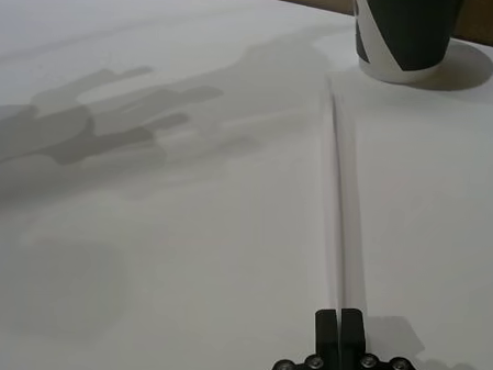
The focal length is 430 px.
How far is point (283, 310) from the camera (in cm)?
19.1
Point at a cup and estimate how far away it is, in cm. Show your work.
Position in the image: (407, 2)
Edges: (357, 23), (455, 23)
Span in pixels = 455 − 357 = 98 px
True span ≈ 6.7 cm
Distance from the camera = focal length × true span / span in pixels = 430 × 6.7 / 98 = 29.4 cm
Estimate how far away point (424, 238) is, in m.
0.219
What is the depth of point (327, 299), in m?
0.195
